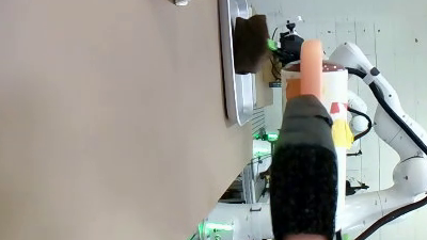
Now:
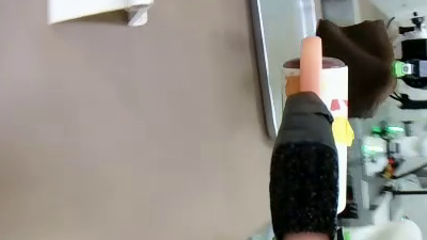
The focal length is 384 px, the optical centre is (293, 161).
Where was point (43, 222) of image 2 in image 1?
[134, 148]
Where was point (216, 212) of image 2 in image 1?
[205, 171]
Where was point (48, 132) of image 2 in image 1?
[139, 73]
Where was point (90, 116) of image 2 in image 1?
[156, 69]
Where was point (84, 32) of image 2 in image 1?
[156, 0]
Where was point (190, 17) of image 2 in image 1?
[195, 7]
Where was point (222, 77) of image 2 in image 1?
[207, 60]
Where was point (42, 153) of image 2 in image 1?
[135, 89]
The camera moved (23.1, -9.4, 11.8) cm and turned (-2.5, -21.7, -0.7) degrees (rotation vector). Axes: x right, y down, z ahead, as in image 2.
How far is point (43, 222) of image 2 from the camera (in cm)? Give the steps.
Same point in image 1: (134, 148)
Lens distortion: too large to triangulate
Estimated depth ≈ 32.0 cm
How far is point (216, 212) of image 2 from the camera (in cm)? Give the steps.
Same point in image 1: (205, 171)
Lens distortion: small
Corrected for the turn = (205, 171) rotated by (2.5, 21.7, 0.7) degrees = (352, 154)
Parallax in x = 352 − 216 = 136 px
Pixels from centre = 352 − 293 = 59 px
Depth = (focal length × move right − pixels from centre × move ahead) ÷ parallax = (384 × 23.1 − 59 × 11.8) ÷ 136 = (8870.4 − 696.2) ÷ 136 = 8174.2 ÷ 136 = 60.1 cm
